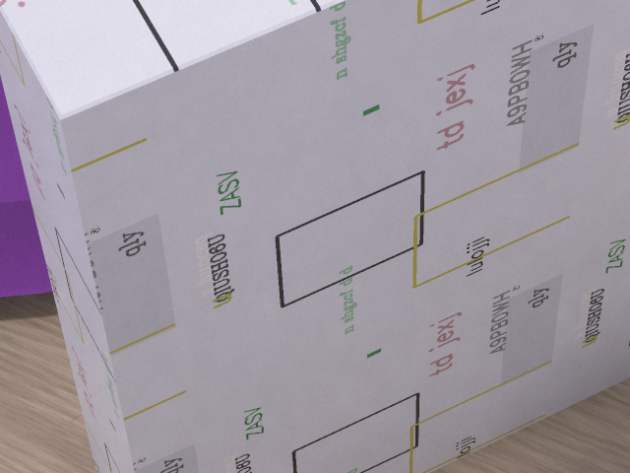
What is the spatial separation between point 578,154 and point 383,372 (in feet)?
0.35

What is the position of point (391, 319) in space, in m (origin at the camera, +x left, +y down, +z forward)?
(-0.024, 0.027, 0.734)

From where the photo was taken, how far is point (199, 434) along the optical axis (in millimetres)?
733

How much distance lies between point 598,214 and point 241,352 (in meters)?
0.13

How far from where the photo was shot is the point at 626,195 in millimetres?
744

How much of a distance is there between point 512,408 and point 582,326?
4.6cm

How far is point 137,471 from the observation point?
733 mm

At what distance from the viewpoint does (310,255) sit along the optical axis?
26.69 inches

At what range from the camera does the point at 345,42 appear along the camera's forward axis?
0.60m

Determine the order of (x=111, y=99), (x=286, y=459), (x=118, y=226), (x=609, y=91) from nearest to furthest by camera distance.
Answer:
(x=111, y=99) < (x=118, y=226) < (x=609, y=91) < (x=286, y=459)

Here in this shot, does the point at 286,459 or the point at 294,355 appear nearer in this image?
the point at 294,355

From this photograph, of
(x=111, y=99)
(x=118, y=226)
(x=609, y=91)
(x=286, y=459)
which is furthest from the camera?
(x=286, y=459)

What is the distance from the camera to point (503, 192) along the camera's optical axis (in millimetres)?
704

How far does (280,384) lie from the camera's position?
0.73 m

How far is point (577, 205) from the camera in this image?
733 mm

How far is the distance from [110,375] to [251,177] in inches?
3.64

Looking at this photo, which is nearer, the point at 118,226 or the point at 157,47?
the point at 157,47

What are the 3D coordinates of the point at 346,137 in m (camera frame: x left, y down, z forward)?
(-0.009, -0.028, 0.636)

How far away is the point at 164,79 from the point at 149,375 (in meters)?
0.14

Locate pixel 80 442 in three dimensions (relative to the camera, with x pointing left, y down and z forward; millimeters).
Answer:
(88, 77, 855)

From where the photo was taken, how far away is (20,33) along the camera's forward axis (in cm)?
58.1

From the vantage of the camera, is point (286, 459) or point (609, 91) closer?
point (609, 91)

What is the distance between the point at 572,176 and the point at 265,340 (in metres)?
0.11
